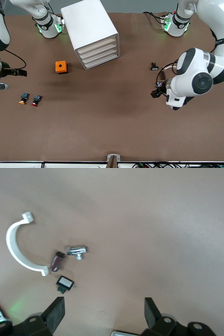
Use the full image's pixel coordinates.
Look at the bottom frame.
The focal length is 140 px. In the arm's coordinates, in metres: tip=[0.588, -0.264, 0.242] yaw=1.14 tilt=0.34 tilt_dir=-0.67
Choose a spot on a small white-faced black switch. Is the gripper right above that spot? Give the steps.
Small white-faced black switch: pixel (65, 284)
Going straight down, the gripper lands at: (116, 240)
Offset right in the image: about -0.166 m
Offset up in the image: about -0.142 m
Image right, in the arm's axes = (cos(yaw), sin(yaw)) = (cos(1.14), sin(1.14)) = (0.418, 0.909)
Image up, in the arm's axes = (-sin(yaw), cos(yaw)) = (-0.909, 0.418)
Move = offset right * image right + offset up * image up = -0.166 * (0.418, 0.909) + (-0.142) * (-0.909, 0.418) = (0.060, -0.210) m
New position = tip + move = (0.588, -0.264) + (0.060, -0.210) = (0.648, -0.474) m
Distance to move = sqrt(0.060^2 + (-0.210)^2) = 0.218 m
Lined up (within 0.02 m)? 0.218 >= 0.02, so no
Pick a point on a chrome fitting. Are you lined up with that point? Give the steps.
Chrome fitting: pixel (77, 251)
Going straight down, the gripper lands at: (116, 240)
Offset right in the image: about -0.110 m
Offset up in the image: about -0.029 m
Image right, in the arm's axes = (cos(yaw), sin(yaw)) = (cos(1.14), sin(1.14)) = (0.418, 0.909)
Image up, in the arm's axes = (-sin(yaw), cos(yaw)) = (-0.909, 0.418)
Move = offset right * image right + offset up * image up = -0.110 * (0.418, 0.909) + (-0.029) * (-0.909, 0.418) = (-0.020, -0.112) m
New position = tip + move = (0.588, -0.264) + (-0.020, -0.112) = (0.568, -0.376) m
Distance to move = sqrt((-0.020)^2 + (-0.112)^2) = 0.114 m
Lined up (within 0.02 m)? 0.114 >= 0.02, so no
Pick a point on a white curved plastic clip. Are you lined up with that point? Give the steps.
White curved plastic clip: pixel (15, 250)
Going straight down, the gripper lands at: (116, 240)
Offset right in the image: about -0.313 m
Offset up in the image: about -0.030 m
Image right, in the arm's axes = (cos(yaw), sin(yaw)) = (cos(1.14), sin(1.14)) = (0.418, 0.909)
Image up, in the arm's axes = (-sin(yaw), cos(yaw)) = (-0.909, 0.418)
Move = offset right * image right + offset up * image up = -0.313 * (0.418, 0.909) + (-0.030) * (-0.909, 0.418) = (-0.104, -0.297) m
New position = tip + move = (0.588, -0.264) + (-0.104, -0.297) = (0.484, -0.561) m
Distance to move = sqrt((-0.104)^2 + (-0.297)^2) = 0.315 m
Lined up (within 0.02 m)? 0.315 >= 0.02, so no
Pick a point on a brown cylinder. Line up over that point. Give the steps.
Brown cylinder: pixel (57, 261)
Going straight down, the gripper lands at: (116, 240)
Offset right in the image: about -0.175 m
Offset up in the image: about -0.058 m
Image right, in the arm's axes = (cos(yaw), sin(yaw)) = (cos(1.14), sin(1.14)) = (0.418, 0.909)
Image up, in the arm's axes = (-sin(yaw), cos(yaw)) = (-0.909, 0.418)
Move = offset right * image right + offset up * image up = -0.175 * (0.418, 0.909) + (-0.058) * (-0.909, 0.418) = (-0.020, -0.183) m
New position = tip + move = (0.588, -0.264) + (-0.020, -0.183) = (0.568, -0.447) m
Distance to move = sqrt((-0.020)^2 + (-0.183)^2) = 0.184 m
Lined up to begin with (within 0.02 m)? 0.184 >= 0.02, so no
